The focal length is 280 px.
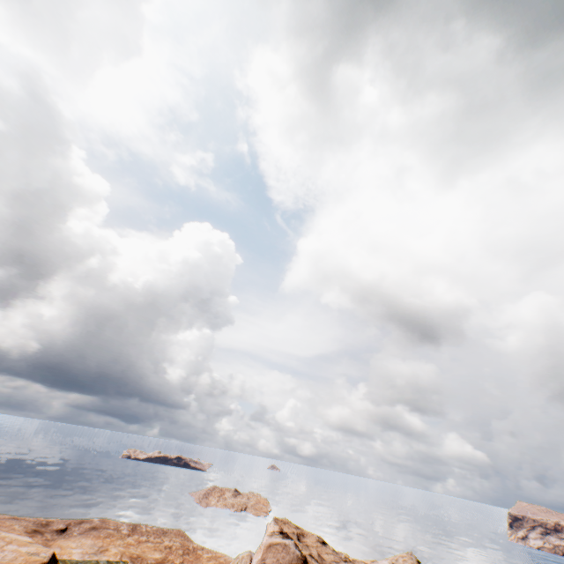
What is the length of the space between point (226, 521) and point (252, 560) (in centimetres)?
5413

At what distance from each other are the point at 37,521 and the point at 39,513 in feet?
129

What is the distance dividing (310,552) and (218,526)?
150 ft

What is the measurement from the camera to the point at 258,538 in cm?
6956

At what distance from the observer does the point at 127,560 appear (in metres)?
32.3

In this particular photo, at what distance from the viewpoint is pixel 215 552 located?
40.3m

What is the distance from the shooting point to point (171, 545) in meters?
38.4

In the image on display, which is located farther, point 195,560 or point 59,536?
point 195,560

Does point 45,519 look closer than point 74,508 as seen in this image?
Yes

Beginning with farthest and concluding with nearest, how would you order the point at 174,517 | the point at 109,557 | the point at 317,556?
the point at 174,517 > the point at 317,556 > the point at 109,557

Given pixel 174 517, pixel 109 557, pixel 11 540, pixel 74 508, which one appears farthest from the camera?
pixel 174 517

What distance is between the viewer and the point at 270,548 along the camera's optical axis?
35500 mm

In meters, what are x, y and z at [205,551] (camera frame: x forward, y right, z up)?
(40.00, -10.81, -38.19)

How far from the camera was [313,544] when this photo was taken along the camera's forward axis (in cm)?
4812

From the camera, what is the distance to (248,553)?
3634cm

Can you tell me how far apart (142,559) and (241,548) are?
38698mm

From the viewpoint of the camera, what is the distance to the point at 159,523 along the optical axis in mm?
67062

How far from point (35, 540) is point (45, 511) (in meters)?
45.5

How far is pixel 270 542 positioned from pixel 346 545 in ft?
200

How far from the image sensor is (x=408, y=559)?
39031 mm

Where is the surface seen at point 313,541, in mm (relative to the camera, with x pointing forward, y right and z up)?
(48844, 5419, -44952)

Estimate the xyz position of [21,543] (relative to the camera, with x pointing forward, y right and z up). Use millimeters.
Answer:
(25766, -23793, -23873)

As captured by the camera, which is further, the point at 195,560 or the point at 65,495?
the point at 65,495
